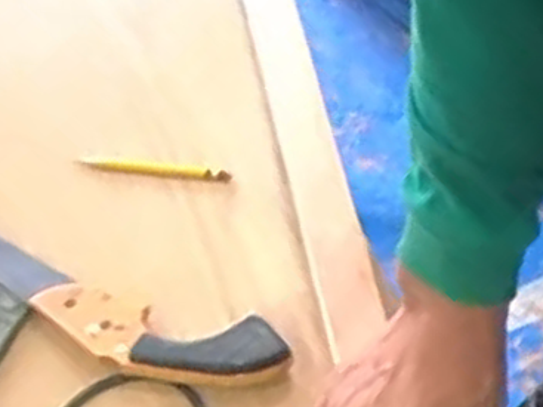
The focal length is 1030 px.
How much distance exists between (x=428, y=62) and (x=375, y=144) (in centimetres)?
111.7

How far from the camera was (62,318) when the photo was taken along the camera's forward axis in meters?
0.69

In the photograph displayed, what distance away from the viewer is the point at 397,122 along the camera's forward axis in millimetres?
1625

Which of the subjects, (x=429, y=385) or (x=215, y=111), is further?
(x=215, y=111)

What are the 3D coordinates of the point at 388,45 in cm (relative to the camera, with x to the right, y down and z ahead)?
(19.8, -26.8, 172.3)

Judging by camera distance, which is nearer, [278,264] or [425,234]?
[425,234]

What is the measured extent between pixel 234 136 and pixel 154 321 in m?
0.34

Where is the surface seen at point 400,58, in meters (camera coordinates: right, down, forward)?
(0.217, -0.244, 1.716)

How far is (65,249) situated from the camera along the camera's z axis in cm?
72.7

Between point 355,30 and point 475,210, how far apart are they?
4.202 ft

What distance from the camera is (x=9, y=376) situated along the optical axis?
2.232 ft

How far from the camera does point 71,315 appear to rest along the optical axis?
2.264 feet

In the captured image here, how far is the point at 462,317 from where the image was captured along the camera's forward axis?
0.54m

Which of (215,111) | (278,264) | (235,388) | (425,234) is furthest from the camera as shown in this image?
(215,111)

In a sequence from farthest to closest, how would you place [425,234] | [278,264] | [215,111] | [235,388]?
1. [215,111]
2. [278,264]
3. [235,388]
4. [425,234]

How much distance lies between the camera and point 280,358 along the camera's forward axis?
0.66m

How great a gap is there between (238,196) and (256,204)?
16mm

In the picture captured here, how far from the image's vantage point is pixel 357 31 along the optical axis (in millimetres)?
1748

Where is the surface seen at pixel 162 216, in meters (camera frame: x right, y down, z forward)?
(-0.078, 0.010, 0.746)

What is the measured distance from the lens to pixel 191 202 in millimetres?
756

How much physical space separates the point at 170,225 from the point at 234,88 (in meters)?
0.29

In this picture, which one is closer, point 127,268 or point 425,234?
point 425,234

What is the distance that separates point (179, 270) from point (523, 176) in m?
0.29
